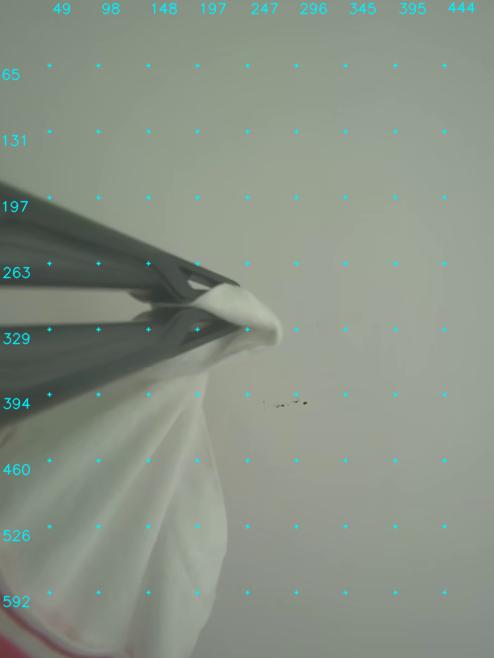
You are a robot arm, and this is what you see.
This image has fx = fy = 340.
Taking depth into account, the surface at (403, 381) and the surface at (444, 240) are 17.1 centimetres apart.
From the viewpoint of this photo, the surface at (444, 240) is 37.7 centimetres away.
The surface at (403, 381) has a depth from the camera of 39.7 centimetres.
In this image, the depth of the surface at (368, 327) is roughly 38.9 centimetres.
